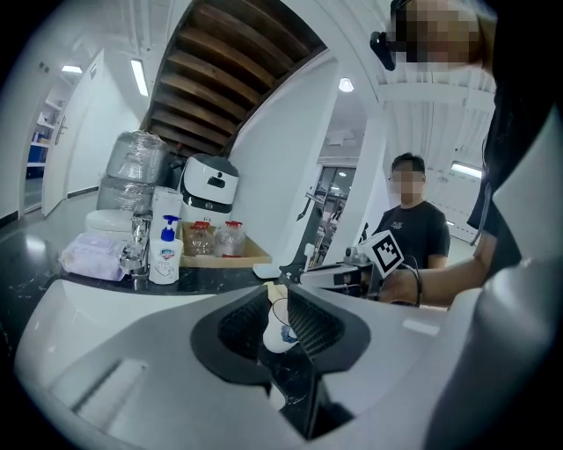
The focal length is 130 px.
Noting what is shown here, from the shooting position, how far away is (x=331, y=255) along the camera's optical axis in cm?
148.9

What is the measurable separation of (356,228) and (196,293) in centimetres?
148.3

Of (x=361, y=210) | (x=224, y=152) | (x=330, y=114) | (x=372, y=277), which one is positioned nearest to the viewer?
(x=372, y=277)

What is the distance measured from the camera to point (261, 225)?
3.541 ft

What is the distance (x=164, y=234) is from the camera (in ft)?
0.800

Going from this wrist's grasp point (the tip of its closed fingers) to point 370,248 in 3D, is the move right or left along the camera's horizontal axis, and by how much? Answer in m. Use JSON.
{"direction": "right", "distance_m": 0.145}

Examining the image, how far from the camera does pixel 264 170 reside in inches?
47.23

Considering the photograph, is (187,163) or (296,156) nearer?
(296,156)

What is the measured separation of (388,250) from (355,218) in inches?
52.21

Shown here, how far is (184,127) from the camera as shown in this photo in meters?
1.371

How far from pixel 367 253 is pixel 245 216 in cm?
119.4

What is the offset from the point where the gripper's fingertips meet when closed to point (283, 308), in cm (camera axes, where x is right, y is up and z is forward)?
(-0.3, -10.5, 11.0)

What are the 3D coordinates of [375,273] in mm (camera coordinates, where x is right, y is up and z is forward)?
(157, -84, 187)

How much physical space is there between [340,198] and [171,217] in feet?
16.378

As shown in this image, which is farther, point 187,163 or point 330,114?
point 187,163

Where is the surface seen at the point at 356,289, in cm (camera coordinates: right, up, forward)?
(13.9, -12.2, 21.1)

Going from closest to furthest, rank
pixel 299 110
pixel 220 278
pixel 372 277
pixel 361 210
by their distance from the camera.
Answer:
pixel 372 277
pixel 220 278
pixel 299 110
pixel 361 210

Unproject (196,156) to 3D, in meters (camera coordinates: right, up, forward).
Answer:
(-0.803, 0.635, 1.065)

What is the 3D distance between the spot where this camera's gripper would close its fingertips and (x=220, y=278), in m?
0.355

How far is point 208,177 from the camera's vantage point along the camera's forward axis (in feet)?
3.522

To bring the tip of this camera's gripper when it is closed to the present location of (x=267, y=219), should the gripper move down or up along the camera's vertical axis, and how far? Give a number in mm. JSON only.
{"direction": "up", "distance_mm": 85}

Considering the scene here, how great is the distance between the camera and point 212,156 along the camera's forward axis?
3.629ft

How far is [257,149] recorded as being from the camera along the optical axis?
4.597 feet

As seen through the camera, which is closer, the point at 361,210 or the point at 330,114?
the point at 330,114

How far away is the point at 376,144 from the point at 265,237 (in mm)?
1683

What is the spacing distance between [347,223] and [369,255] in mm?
1357

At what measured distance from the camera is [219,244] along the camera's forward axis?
3.338ft
